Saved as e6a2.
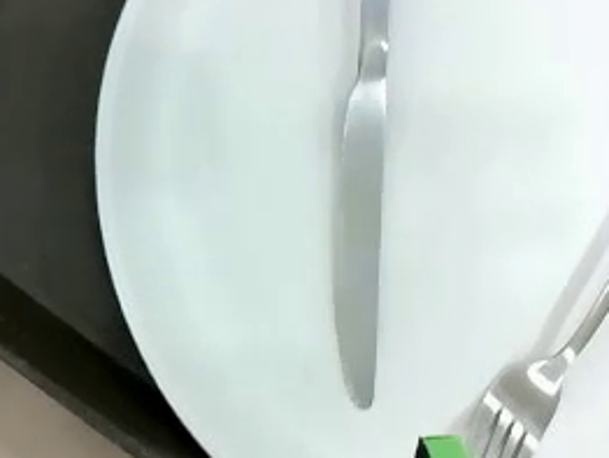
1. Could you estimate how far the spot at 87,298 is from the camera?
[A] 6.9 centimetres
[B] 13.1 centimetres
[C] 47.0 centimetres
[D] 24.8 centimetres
[D] 24.8 centimetres
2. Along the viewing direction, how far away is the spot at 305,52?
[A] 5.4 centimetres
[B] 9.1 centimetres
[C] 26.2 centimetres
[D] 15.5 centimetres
[C] 26.2 centimetres
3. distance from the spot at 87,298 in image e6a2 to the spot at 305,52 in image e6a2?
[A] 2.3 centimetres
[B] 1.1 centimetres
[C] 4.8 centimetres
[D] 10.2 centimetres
[D] 10.2 centimetres
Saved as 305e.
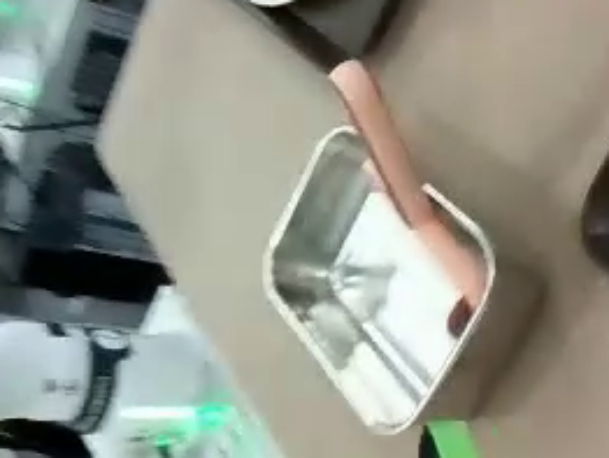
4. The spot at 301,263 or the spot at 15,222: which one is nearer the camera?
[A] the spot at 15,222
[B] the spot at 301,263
[B] the spot at 301,263
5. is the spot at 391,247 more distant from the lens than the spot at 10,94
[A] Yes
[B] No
[B] No
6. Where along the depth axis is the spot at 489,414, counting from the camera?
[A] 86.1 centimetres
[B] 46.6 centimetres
[B] 46.6 centimetres
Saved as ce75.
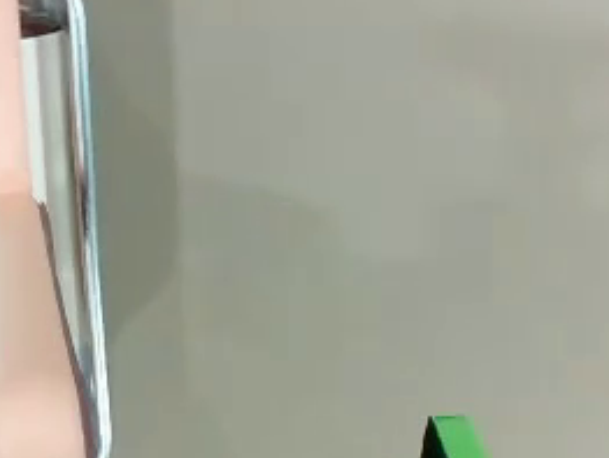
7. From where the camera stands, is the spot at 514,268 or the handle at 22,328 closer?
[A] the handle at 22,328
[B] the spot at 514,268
[A] the handle at 22,328
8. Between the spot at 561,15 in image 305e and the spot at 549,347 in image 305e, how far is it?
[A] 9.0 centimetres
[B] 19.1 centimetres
[B] 19.1 centimetres
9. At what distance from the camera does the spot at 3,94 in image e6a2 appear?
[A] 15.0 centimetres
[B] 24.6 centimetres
[B] 24.6 centimetres
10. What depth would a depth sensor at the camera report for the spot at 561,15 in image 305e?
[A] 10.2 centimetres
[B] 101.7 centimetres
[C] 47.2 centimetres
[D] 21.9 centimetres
[C] 47.2 centimetres
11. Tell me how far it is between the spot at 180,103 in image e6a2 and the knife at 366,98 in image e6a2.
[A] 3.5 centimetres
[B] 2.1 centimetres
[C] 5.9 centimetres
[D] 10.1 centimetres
[C] 5.9 centimetres
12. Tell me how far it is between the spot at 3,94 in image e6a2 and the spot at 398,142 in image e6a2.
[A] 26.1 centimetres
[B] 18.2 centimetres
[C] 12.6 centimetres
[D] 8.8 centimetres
[C] 12.6 centimetres
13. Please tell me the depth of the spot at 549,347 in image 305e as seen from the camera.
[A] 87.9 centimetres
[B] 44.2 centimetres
[B] 44.2 centimetres
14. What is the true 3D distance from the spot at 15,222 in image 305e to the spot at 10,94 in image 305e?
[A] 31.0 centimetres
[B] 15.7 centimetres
[A] 31.0 centimetres
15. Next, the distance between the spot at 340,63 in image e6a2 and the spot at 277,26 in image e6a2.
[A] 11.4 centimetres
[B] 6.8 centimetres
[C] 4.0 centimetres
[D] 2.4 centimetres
[D] 2.4 centimetres
